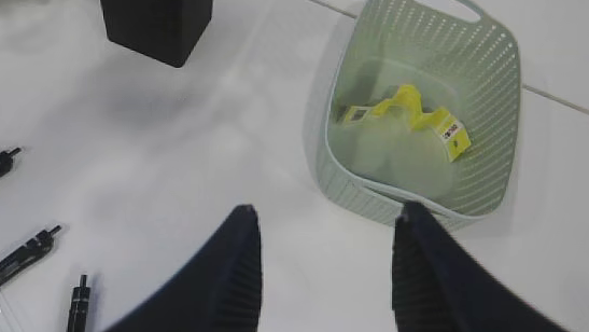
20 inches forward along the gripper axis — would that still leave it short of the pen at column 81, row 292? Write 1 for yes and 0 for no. 0
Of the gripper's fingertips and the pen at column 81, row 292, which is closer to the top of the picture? the gripper's fingertips
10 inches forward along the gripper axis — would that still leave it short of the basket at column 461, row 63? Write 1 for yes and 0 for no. 1
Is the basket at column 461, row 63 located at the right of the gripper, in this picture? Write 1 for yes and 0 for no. 1
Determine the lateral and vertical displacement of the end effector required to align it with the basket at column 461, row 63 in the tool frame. right by 5.7 inches, down by 4.2 inches
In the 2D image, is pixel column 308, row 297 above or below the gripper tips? below
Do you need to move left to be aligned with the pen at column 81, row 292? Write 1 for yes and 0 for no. 1
